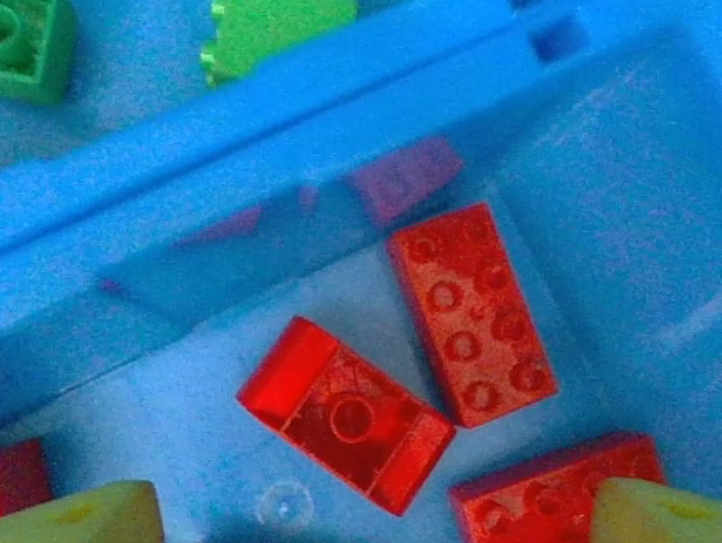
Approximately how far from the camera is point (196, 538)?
0.201m

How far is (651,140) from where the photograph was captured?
0.141 meters

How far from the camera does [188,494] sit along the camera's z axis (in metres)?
0.203

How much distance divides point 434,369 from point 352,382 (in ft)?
0.105

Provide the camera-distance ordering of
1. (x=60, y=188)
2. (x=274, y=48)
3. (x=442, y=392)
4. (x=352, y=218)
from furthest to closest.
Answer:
(x=442, y=392)
(x=274, y=48)
(x=352, y=218)
(x=60, y=188)

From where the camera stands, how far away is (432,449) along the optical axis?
18.9cm

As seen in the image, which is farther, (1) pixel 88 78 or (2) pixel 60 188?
(1) pixel 88 78

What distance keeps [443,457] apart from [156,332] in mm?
101

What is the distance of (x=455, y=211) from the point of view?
0.664 feet

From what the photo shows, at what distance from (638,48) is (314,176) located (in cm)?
7.0

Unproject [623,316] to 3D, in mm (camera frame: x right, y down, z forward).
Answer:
(75, 13, 186)

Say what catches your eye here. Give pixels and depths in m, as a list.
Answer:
- red legos [468,308]: 0.199 m

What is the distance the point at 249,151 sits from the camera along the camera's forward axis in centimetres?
10.5

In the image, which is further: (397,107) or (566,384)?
(566,384)

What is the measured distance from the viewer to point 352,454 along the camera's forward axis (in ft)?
0.613

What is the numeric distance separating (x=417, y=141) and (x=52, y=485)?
161mm

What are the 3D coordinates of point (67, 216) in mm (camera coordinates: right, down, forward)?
(-45, -8, 99)

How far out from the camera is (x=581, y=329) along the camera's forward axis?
0.213 metres
